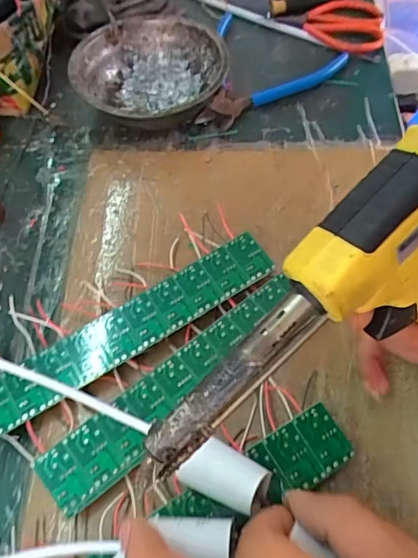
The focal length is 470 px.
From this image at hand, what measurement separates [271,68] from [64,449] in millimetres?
379

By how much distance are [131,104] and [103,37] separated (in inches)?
2.26

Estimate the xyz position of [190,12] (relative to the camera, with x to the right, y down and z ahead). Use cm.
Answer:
(-1.9, -27.0, 50.6)

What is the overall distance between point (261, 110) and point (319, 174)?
8.8cm

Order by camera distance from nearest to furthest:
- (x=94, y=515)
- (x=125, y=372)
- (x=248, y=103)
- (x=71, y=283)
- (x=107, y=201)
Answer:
(x=94, y=515)
(x=125, y=372)
(x=71, y=283)
(x=107, y=201)
(x=248, y=103)

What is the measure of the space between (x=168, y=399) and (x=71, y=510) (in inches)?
3.08

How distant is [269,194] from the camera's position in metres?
0.37

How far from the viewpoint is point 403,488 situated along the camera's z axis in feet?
0.82

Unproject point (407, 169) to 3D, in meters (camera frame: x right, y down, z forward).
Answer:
(0.073, -0.040, 0.175)

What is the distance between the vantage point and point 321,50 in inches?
18.33

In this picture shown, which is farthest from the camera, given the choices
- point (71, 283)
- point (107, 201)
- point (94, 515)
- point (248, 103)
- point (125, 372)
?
point (248, 103)

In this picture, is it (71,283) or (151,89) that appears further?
(151,89)

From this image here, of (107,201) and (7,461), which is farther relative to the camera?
(107,201)

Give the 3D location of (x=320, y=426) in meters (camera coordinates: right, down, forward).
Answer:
(0.063, 0.083, 0.256)

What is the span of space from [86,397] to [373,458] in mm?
171

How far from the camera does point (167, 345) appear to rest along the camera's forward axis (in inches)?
11.78

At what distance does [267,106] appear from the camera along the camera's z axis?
425 millimetres

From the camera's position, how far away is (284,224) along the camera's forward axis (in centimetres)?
35.5

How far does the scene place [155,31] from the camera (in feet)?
1.45

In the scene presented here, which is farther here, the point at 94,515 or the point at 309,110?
the point at 309,110

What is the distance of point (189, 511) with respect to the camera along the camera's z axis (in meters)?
0.24

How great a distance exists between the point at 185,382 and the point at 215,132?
0.23 m

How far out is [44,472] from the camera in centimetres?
25.1
